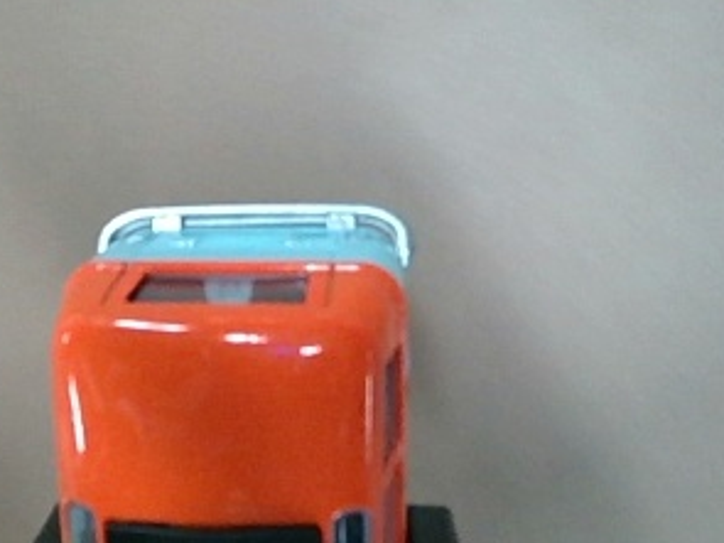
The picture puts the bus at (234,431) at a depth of 115 mm.
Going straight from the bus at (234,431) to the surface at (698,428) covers 213 mm.
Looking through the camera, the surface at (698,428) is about 291 mm away.
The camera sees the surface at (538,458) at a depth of 295 mm.
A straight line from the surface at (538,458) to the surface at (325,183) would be 106 mm long.
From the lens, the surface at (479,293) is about 290 mm away.
